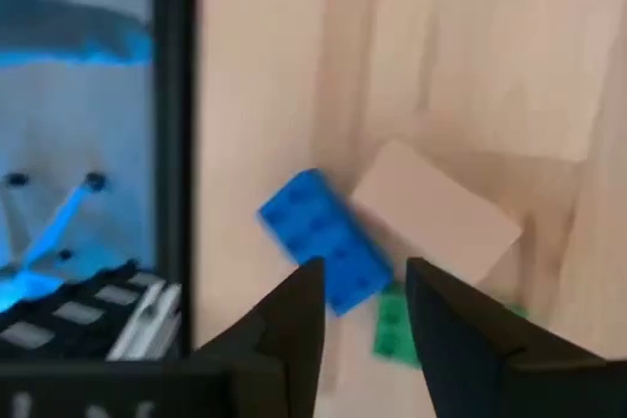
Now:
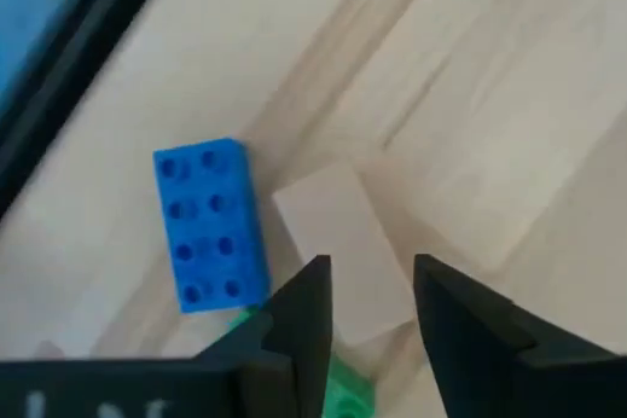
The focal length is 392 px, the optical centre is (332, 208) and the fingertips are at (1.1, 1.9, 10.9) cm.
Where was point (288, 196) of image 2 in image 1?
[365, 191]
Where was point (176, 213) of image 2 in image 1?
[293, 247]
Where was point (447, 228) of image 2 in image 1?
[517, 145]
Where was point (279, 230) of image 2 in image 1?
[377, 220]
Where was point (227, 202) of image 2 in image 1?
[324, 220]
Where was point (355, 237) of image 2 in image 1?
[433, 196]
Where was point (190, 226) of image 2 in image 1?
[307, 252]
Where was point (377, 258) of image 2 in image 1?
[461, 203]
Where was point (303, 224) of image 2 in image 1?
[388, 207]
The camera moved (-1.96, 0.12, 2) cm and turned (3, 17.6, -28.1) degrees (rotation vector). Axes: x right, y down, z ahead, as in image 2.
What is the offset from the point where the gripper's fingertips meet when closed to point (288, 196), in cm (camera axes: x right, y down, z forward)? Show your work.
Match in image 1: (365, 191)
Lens distortion: small
Without the rotation = (365, 191) rotated by (-3, -17.6, 28.1) degrees = (247, 199)
Disparity in x = 247 - 288 = -41 px
Pixels from centre = 247 - 332 = -85 px
Depth = (focal length * move right - pixels from centre * move ahead) / disparity = (392 * (-1.96) - (-85) * 2) / (-41) = (-768.32 - (-170)) / (-41) = -598.32 / (-41) = 14.6 cm
Right of the camera = (x - centre x) * depth / focal length = (288 - 332) * 14.6 / 392 = -1.6 cm
Down from the camera = (y - centre y) * depth / focal length = (196 - 208) * 14.6 / 392 = -0.4 cm
Offset = (right, down, depth) - fingertips = (-1.6, -0.4, 14.6) - (1.1, 1.9, 10.9) = (-2.7, -2.3, 3.7) cm
Between the fingers? no
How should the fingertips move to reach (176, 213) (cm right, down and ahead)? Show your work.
Match in image 1: (293, 247)
Lens distortion: small
Without the rotation = (293, 247) rotated by (-3, -17.6, 28.1) degrees = (147, 215)
Disparity in x = 147 - 176 = -29 px
Pixels from centre = 147 - 332 = -185 px
Depth = (focal length * move right - pixels from centre * move ahead) / disparity = (392 * (-1.96) - (-185) * 2) / (-29) = (-768.32 - (-370)) / (-29) = -398.32 / (-29) = 13.7 cm
Right of the camera = (x - centre x) * depth / focal length = (176 - 332) * 13.7 / 392 = -5.5 cm
Down from the camera = (y - centre y) * depth / focal length = (213 - 208) * 13.7 / 392 = 0.2 cm
Offset = (right, down, depth) - fingertips = (-5.5, 0.2, 13.7) - (1.1, 1.9, 10.9) = (-6.6, -1.7, 2.8) cm
Between the fingers? no
